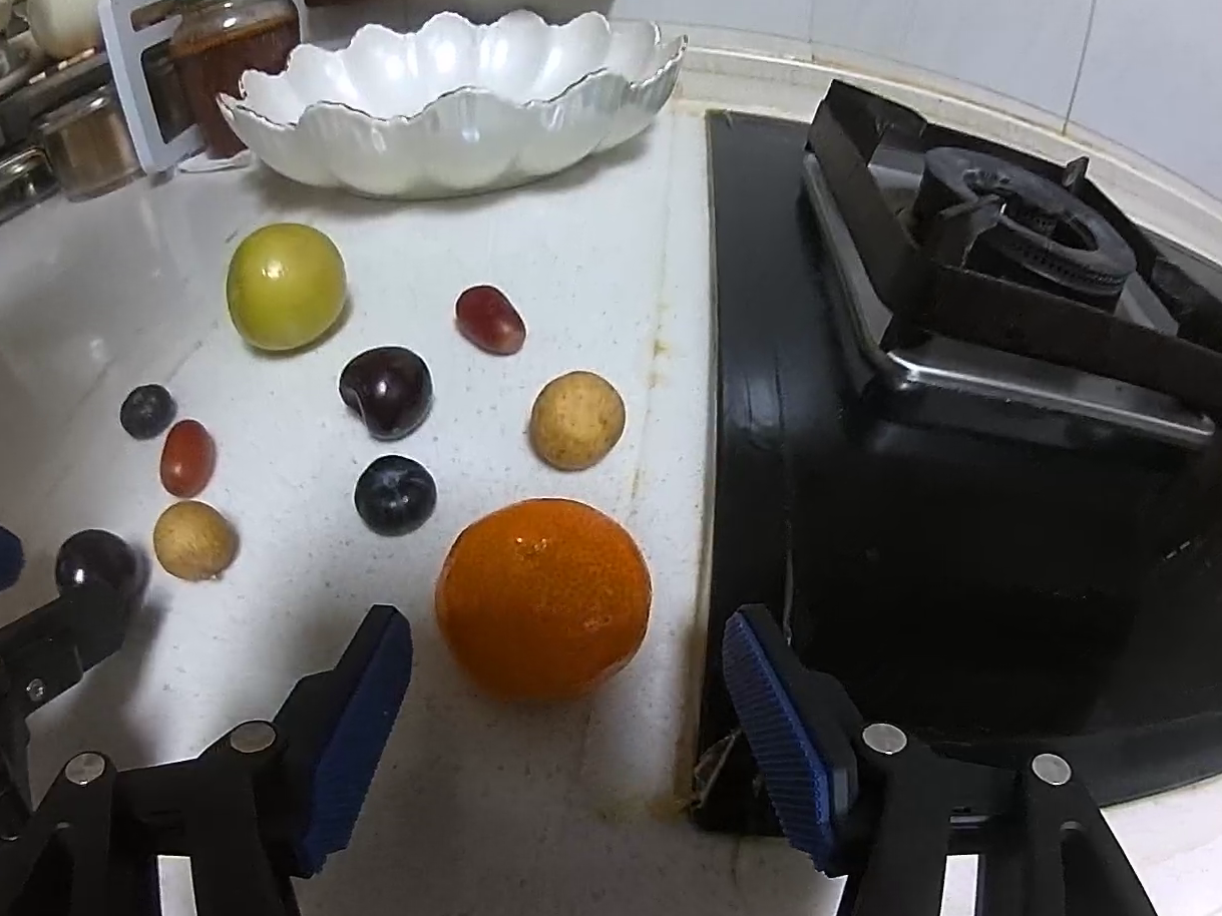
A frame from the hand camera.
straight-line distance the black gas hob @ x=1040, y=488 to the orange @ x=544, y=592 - 16.9 centimeters
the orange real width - 4.3 centimeters
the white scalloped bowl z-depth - 22.4 centimeters
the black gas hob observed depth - 16.2 centimeters
